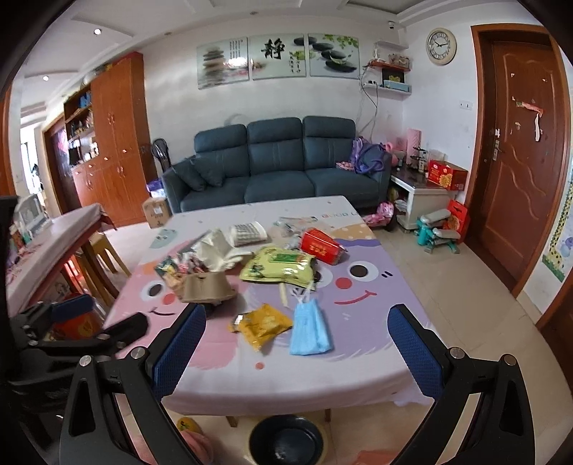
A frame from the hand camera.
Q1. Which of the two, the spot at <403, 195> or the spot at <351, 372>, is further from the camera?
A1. The spot at <403, 195>

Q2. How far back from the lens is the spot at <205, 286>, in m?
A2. Approximately 0.359 metres

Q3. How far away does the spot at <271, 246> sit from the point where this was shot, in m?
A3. Approximately 0.541 metres

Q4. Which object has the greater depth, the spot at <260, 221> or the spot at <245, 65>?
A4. The spot at <245, 65>

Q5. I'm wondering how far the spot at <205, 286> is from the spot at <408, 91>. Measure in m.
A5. Approximately 3.083 metres

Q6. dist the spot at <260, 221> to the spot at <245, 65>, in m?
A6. Approximately 2.369 metres

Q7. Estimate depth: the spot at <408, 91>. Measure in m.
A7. Approximately 2.034 metres

